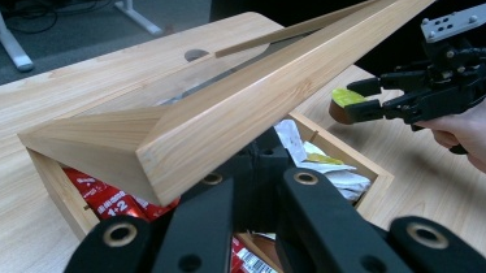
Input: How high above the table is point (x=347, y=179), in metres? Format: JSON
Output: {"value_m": 0.074}
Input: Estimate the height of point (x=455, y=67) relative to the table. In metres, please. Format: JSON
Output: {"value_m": 0.145}
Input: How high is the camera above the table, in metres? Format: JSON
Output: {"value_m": 0.267}
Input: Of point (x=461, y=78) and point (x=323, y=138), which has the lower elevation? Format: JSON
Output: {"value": "point (x=323, y=138)"}
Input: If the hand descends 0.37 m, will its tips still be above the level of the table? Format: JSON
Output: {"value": false}
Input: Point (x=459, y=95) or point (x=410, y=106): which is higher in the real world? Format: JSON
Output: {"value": "point (x=459, y=95)"}
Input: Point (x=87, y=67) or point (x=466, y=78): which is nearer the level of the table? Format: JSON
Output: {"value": "point (x=87, y=67)"}
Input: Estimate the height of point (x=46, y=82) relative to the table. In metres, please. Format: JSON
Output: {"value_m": 0.000}
